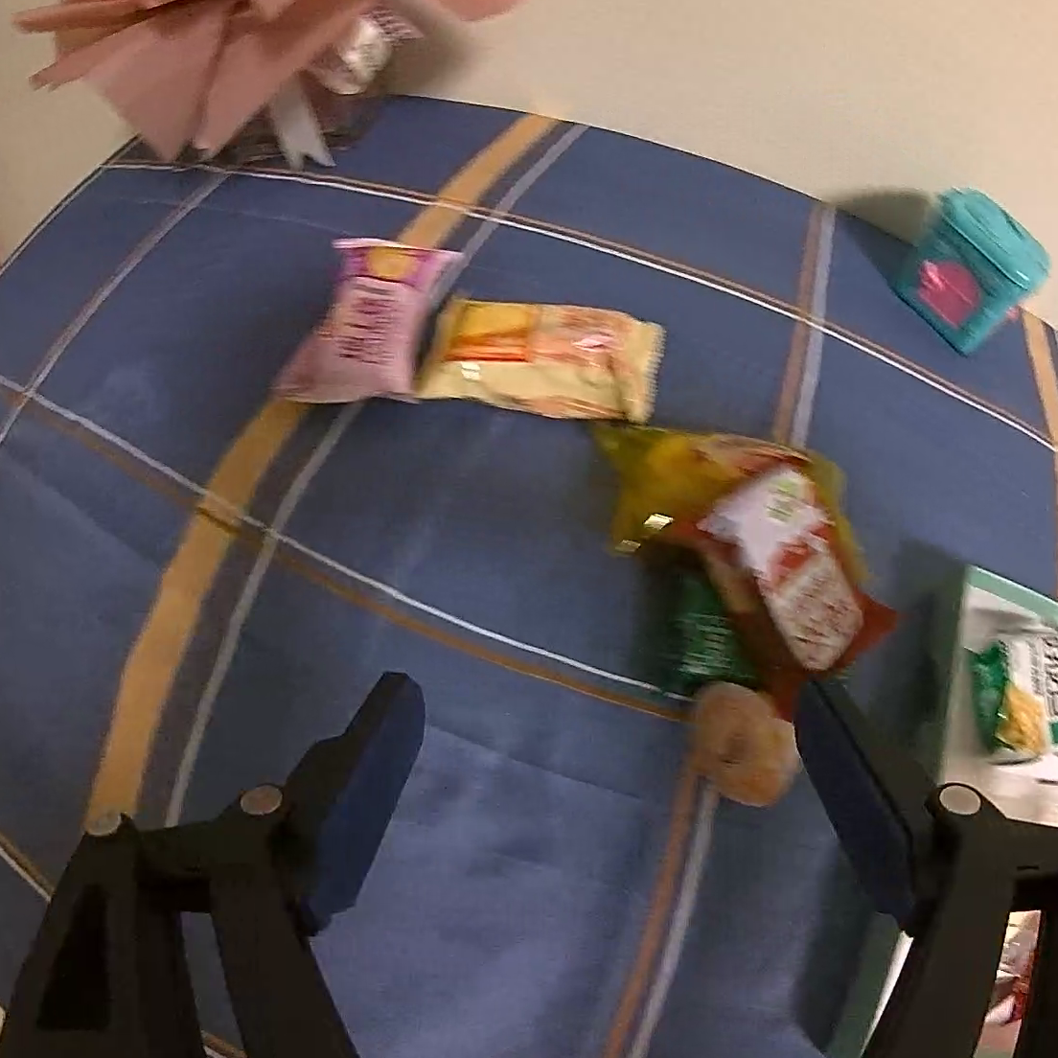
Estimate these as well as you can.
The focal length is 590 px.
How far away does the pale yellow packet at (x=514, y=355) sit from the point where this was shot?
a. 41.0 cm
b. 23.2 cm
b
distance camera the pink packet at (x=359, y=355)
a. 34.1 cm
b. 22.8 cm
b
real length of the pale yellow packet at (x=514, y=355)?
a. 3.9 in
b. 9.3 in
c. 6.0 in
a
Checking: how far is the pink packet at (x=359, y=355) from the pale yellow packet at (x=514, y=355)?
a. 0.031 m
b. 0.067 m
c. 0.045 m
b
